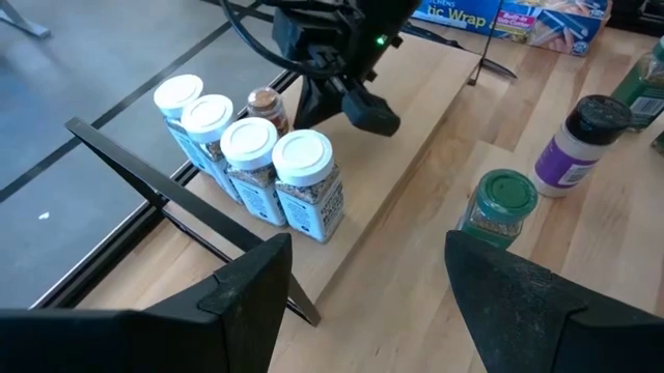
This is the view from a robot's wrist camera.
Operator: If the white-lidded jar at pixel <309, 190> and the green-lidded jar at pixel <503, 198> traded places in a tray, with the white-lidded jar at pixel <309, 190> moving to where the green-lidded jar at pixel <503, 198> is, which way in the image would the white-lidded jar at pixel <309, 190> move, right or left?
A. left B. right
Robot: B. right
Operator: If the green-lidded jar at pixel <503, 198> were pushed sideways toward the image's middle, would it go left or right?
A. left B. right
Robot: A. left
